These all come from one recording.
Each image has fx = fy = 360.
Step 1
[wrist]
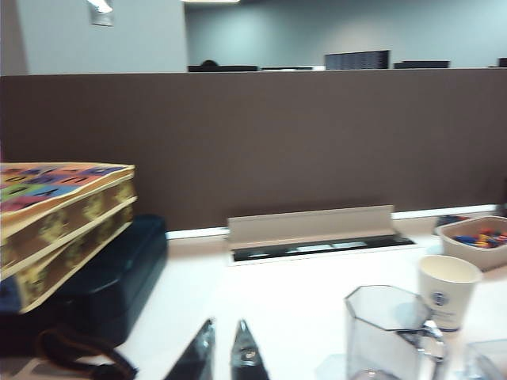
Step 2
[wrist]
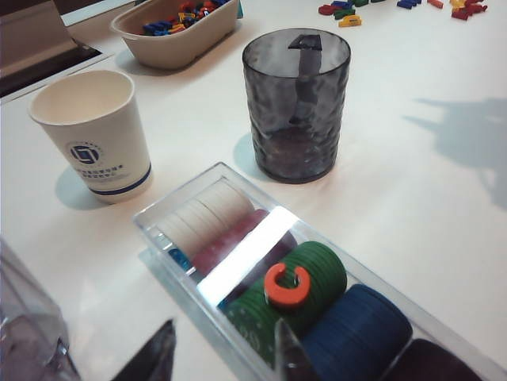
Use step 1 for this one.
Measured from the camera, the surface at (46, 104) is 66.0 centimeters away.
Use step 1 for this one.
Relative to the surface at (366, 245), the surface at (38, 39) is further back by 90.6 centimeters.
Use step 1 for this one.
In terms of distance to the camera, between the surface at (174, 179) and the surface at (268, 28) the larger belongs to the surface at (268, 28).
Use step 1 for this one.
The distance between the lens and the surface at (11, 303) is 37.7 centimeters.
